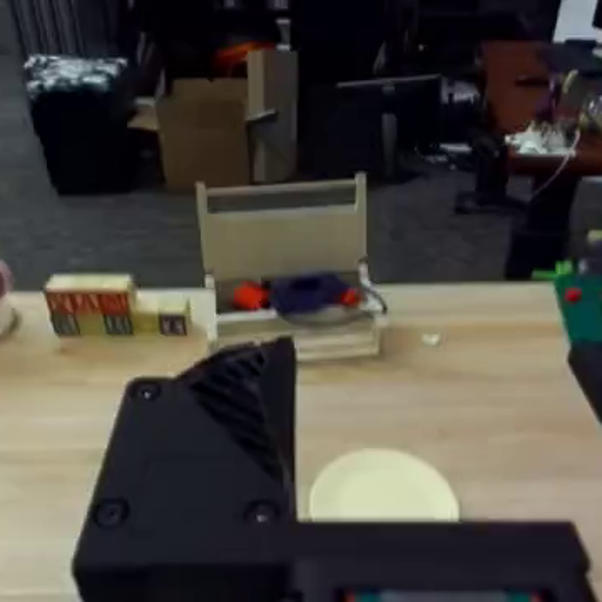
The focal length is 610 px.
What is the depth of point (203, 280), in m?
2.545
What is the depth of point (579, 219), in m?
2.828
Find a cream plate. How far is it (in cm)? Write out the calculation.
Location: (383, 487)
Edge pixels: (311, 484), (450, 484)
Span in the image = 450 - 311 = 139 px
Real span: about 11.2 cm
Depth = focal length * real span / span in the image = 610 * 11.2 / 139 = 49.2 cm
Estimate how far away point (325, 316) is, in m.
0.635
